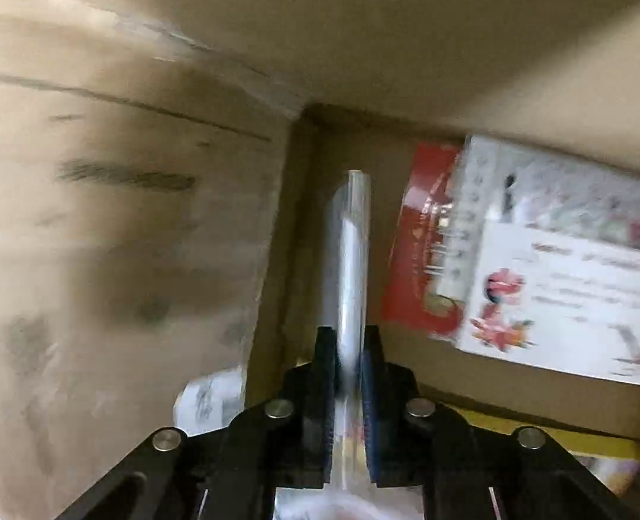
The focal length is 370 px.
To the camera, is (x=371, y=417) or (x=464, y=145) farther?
(x=464, y=145)

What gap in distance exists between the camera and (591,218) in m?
0.12

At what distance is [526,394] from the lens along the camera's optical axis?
147 millimetres

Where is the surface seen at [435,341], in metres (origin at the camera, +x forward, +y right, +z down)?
(0.167, 0.055, 0.040)

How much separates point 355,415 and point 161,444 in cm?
5.9

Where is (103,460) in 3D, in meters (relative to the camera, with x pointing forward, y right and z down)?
(0.115, -0.091, 0.085)

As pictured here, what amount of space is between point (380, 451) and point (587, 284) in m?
0.12

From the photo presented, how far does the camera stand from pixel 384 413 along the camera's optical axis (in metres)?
0.08

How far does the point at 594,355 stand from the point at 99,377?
0.20 metres

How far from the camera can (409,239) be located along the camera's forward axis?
16.9cm

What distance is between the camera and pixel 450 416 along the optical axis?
0.07m

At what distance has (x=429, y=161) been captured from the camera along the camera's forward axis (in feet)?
0.53

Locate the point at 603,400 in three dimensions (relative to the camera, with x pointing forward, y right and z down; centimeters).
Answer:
(12.9, 13.7, 7.3)

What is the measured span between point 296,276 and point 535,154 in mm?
136

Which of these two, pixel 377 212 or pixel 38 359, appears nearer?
pixel 38 359

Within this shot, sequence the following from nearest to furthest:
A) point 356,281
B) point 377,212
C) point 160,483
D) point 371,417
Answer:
1. point 160,483
2. point 371,417
3. point 356,281
4. point 377,212

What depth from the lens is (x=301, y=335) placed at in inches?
7.93

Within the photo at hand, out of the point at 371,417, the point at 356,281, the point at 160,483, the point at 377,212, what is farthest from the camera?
the point at 377,212

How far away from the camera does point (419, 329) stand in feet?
0.56

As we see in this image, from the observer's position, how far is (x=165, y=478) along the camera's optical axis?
56 millimetres

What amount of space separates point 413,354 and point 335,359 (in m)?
0.09

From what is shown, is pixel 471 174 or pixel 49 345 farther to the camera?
pixel 471 174

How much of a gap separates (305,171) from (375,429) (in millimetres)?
145
